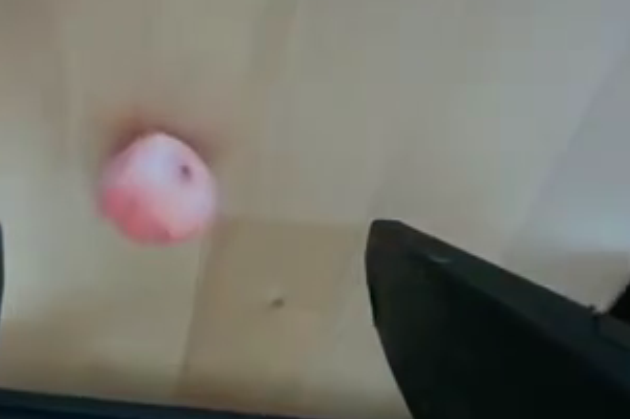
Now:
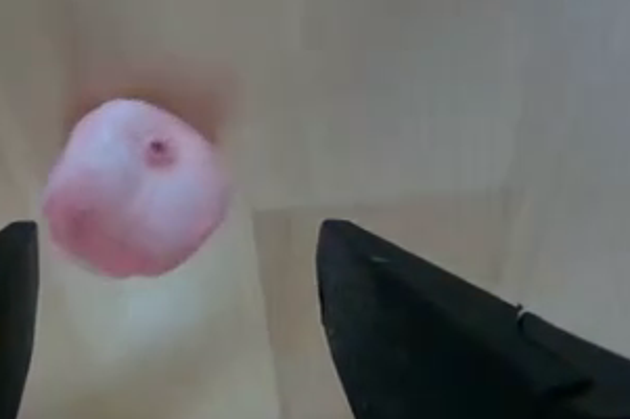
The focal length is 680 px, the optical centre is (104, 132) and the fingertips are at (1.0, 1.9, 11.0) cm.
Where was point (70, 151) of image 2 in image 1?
[132, 164]
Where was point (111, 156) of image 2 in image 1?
[160, 171]
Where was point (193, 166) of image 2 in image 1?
[202, 183]
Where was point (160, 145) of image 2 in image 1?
[185, 168]
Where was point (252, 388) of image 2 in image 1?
[170, 327]
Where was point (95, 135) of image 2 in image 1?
[150, 156]
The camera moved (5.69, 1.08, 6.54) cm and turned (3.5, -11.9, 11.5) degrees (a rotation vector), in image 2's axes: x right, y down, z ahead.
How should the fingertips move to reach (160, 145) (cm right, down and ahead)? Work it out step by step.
In image 1: (185, 168)
Lens distortion: small
Without the rotation = (185, 168) rotated by (-3.5, 11.9, -11.5) degrees = (344, 180)
Shift in x = 344 − 160 = 184 px
Pixels from centre = 344 − 104 = 240 px
Depth = (focal length × move right − pixels from centre × move ahead) / shift = (680 × 5.69 − 240 × 6.54) / 184 = (3869.2 − 1569.6) / 184 = 2299.6 / 184 = 12.5 cm
Right of the camera = (x − centre x) × depth / focal length = (160 − 104) × 12.5 / 680 = 1.0 cm
Down from the camera = (y − centre y) × depth / focal length = (145 − 132) × 12.5 / 680 = 0.2 cm
From the fingertips = (right, down, depth) − fingertips = (1.0, 0.2, 12.5) − (1.0, 1.9, 11.0) = (0.0, -1.7, 1.5) cm
If I closed now, would that point be between the fingertips? no
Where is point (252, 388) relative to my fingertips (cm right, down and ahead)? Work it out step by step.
In image 1: (170, 327)
Lens distortion: small
Without the rotation = (170, 327) rotated by (-3.5, 11.9, -11.5) degrees = (365, 350)
Shift in x = 365 − 252 = 113 px
Pixels from centre = 365 − 104 = 261 px
Depth = (focal length × move right − pixels from centre × move ahead) / shift = (680 × 5.69 − 261 × 6.54) / 113 = (3869.2 − 1706.94) / 113 = 2162.26 / 113 = 19.1 cm
Right of the camera = (x − centre x) × depth / focal length = (252 − 104) × 19.1 / 680 = 4.2 cm
Down from the camera = (y − centre y) × depth / focal length = (388 − 132) × 19.1 / 680 = 7.2 cm
From the fingertips = (right, down, depth) − fingertips = (4.2, 7.2, 19.1) − (1.0, 1.9, 11.0) = (3.2, 5.3, 8.1) cm
If I closed now, would that point be between the fingertips? no
